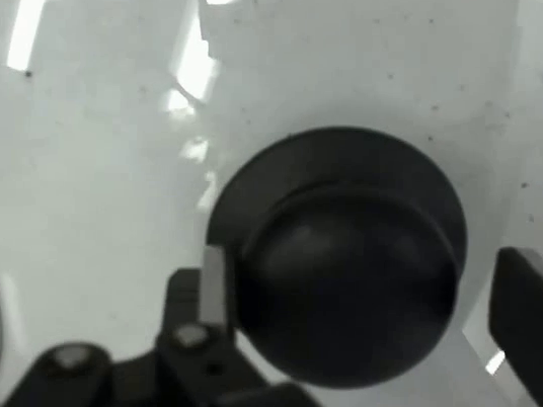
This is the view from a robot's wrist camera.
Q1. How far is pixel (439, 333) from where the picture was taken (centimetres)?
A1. 17.0 centimetres

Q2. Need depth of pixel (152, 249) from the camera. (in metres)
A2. 0.216 metres

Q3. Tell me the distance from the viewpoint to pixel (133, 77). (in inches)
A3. 7.8 inches

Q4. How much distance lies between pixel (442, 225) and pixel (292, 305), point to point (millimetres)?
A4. 42 millimetres

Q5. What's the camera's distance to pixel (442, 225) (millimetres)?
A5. 179 millimetres

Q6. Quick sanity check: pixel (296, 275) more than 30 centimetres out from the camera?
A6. no

